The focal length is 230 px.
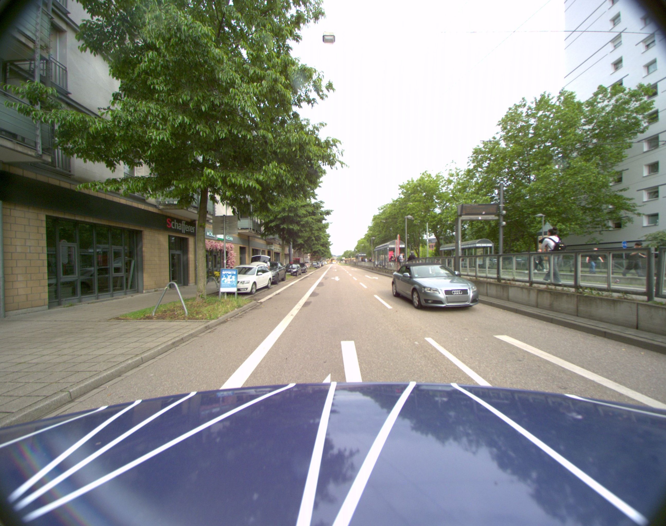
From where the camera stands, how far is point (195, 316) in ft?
22.9

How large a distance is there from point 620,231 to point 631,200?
12.0 feet

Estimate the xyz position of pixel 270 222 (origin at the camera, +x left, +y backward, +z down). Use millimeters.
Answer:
(6219, -22844, -4246)

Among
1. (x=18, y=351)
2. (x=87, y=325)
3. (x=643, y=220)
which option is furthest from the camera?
(x=643, y=220)

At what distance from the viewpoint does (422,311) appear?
7.49 metres

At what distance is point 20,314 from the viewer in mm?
6665

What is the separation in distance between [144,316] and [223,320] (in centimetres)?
254

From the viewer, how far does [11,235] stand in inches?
256

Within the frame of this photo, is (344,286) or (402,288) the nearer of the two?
(402,288)

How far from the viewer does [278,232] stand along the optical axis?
75.7 feet

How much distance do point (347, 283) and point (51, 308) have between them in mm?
13878

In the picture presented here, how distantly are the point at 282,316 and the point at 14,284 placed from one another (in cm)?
743

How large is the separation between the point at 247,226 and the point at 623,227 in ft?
141

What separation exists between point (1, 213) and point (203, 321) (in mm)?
6115

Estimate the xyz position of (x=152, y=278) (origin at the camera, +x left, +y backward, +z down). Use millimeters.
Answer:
(8919, -11460, 602)

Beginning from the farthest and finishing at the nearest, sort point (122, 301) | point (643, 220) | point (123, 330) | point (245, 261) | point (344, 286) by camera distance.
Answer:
point (643, 220) → point (245, 261) → point (344, 286) → point (122, 301) → point (123, 330)

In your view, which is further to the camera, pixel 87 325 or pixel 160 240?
pixel 160 240

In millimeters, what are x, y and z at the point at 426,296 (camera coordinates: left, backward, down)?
(-2765, -6996, 921)

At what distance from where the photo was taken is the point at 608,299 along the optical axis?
181 inches

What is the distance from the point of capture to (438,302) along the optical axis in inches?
266

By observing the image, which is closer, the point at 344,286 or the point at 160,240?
the point at 160,240

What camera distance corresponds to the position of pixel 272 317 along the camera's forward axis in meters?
7.43

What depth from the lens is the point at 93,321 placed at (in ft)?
21.5
